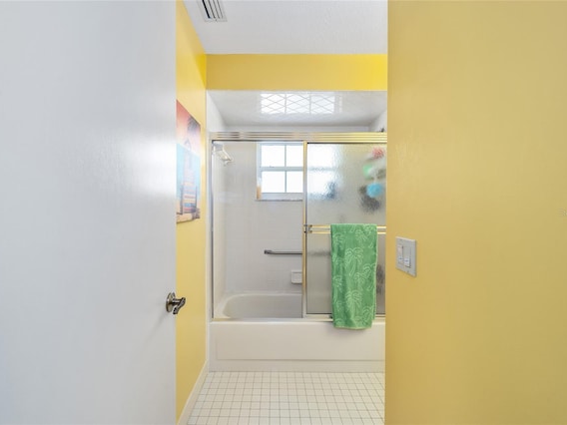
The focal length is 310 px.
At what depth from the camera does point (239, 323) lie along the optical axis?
7.96 ft

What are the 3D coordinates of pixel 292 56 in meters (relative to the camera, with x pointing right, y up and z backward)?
(0.07, 1.20, -2.37)

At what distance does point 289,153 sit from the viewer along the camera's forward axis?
3.40 metres

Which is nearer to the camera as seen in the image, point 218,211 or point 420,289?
point 420,289

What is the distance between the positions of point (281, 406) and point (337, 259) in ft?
3.56

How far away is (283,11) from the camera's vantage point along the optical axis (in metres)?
1.83

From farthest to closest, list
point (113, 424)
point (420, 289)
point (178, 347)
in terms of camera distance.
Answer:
point (178, 347), point (420, 289), point (113, 424)

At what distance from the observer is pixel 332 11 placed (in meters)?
1.84

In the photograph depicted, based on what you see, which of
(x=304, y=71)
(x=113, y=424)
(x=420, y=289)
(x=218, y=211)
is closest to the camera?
(x=113, y=424)

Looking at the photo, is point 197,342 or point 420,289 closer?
point 420,289

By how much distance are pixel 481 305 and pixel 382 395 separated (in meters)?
1.83

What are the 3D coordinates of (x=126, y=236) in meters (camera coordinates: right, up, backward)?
(-0.37, -0.06, -0.72)

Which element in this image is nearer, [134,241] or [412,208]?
[134,241]

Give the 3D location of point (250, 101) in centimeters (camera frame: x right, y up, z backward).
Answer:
(-28, 94, -260)

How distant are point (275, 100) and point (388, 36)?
1.53 m

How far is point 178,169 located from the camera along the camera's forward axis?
5.40 ft

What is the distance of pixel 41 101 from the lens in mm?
461

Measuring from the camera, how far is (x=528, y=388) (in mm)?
557

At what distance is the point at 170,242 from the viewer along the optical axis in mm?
1050

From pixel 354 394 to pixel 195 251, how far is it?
1472mm

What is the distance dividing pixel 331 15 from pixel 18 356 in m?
2.12

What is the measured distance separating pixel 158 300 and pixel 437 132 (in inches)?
36.9

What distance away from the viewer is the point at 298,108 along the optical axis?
9.22ft
